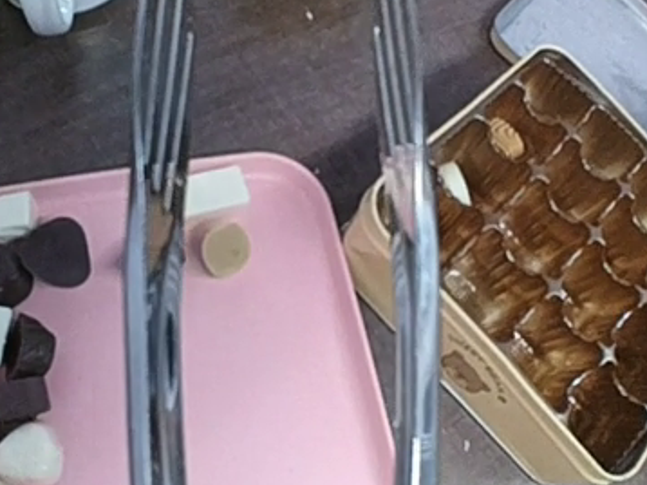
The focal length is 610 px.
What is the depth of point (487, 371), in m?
0.259
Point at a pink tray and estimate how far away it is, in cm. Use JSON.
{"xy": [288, 433], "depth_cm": 27.0}
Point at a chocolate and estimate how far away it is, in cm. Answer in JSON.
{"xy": [55, 252], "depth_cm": 26.0}
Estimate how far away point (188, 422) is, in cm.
26.4
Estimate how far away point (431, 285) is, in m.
0.073
